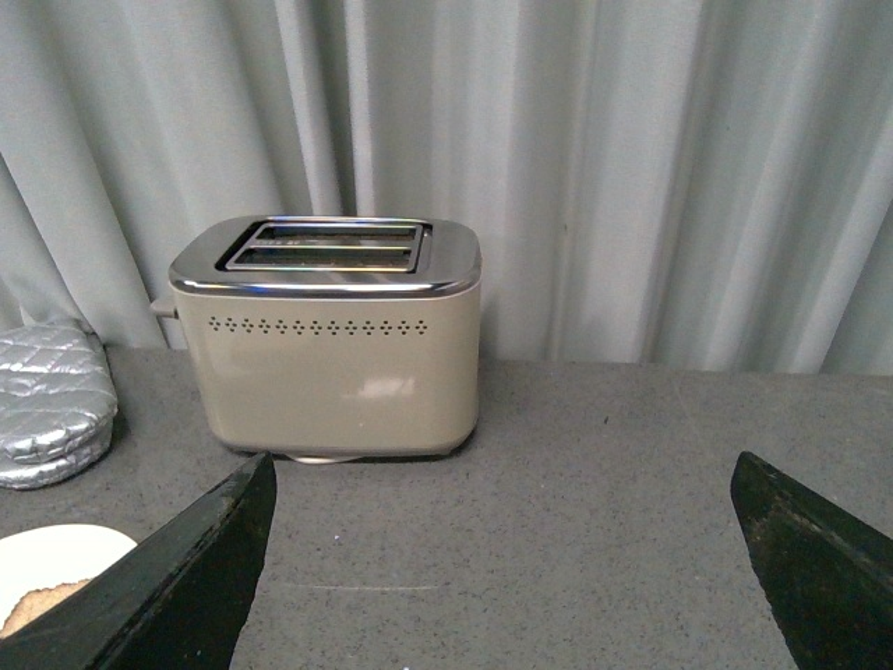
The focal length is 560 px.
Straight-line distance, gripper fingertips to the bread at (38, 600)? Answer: About 43.2 cm.
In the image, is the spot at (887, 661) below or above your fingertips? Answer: Below.
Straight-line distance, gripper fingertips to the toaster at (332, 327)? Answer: About 34.2 cm.
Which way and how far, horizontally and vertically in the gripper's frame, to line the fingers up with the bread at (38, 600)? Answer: Left by 29.0 cm, then down by 27.5 cm.
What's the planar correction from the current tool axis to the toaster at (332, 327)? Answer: Left by 9.7 cm, then down by 13.5 cm.
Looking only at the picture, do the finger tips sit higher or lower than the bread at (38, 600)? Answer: Higher.
